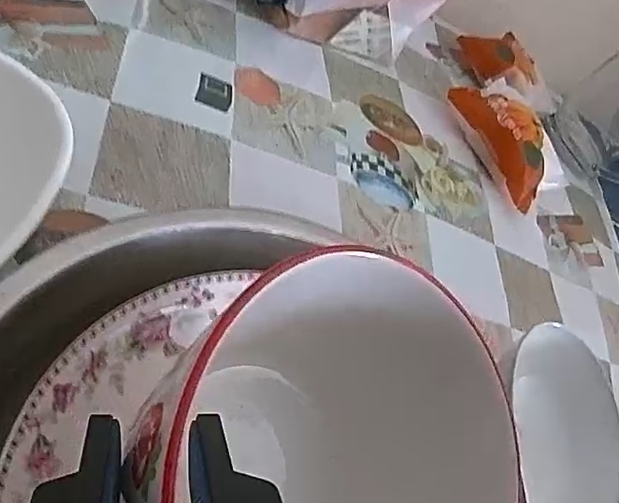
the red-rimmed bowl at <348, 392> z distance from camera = 16.6 centimeters
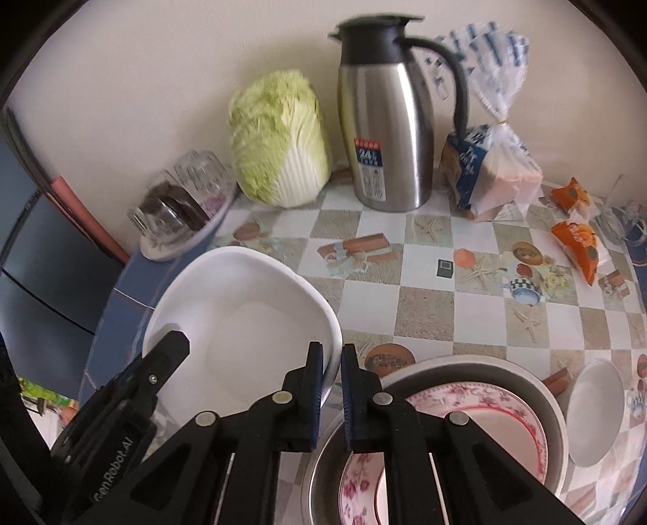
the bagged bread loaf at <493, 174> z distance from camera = 22.0 centimeters
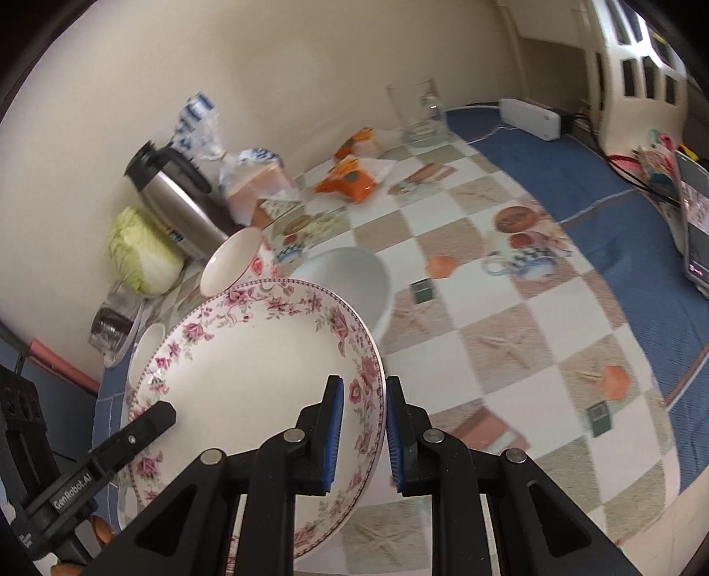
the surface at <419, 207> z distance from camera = 31.4 centimeters
